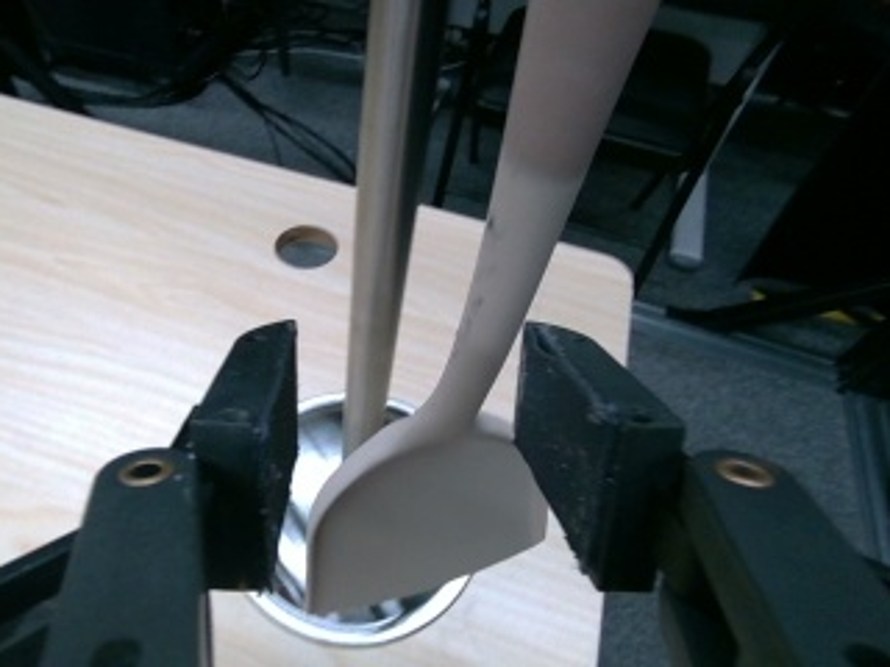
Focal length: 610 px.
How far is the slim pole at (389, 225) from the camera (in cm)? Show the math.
Actual size ≈ 1.7 cm
Opposite edges: (356, 221), (413, 229)
Apparent size = √((413 - 356)² + (229 - 221)²) = 58 px
Depth = focal length × actual size / apparent size = 610 × 1.7 / 58 = 17.9 cm
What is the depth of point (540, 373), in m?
0.094
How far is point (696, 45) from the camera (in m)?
1.123
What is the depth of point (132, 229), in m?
0.481
